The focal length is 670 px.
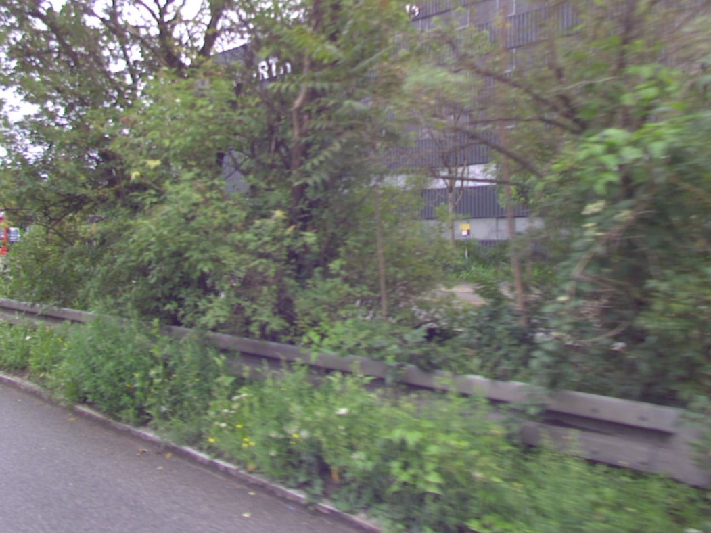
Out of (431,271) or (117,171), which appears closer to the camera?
(431,271)

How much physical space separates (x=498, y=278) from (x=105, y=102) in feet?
12.9

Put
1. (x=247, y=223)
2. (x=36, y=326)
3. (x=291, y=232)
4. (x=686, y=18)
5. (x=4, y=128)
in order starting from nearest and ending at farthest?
(x=686, y=18)
(x=247, y=223)
(x=291, y=232)
(x=4, y=128)
(x=36, y=326)

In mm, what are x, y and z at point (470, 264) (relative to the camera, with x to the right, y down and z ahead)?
(889, -19, 5283)

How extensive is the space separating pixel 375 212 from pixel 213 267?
1.32 m

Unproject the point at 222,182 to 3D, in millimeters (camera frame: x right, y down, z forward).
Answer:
(-948, -577, 4732)

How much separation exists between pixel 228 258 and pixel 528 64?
7.30 ft

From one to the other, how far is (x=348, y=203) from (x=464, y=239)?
936 mm

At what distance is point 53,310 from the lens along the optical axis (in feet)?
24.2

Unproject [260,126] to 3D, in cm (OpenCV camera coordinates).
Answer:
(-78, -113, 552)

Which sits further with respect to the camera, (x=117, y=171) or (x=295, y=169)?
(x=117, y=171)

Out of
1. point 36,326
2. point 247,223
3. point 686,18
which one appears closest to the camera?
point 686,18

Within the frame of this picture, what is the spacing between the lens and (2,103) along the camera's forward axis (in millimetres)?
6939

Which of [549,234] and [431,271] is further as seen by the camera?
[431,271]

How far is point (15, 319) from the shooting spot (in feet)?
22.8

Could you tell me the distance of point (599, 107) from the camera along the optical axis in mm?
4038

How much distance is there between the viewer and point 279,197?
5.17 meters

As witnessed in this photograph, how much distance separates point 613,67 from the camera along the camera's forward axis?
3.56 meters

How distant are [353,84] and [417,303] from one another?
1.68 metres

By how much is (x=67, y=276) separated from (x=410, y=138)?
503 cm

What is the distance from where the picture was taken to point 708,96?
325 cm

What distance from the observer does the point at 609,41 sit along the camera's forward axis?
3575 millimetres

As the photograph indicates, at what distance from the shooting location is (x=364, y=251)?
16.1 feet
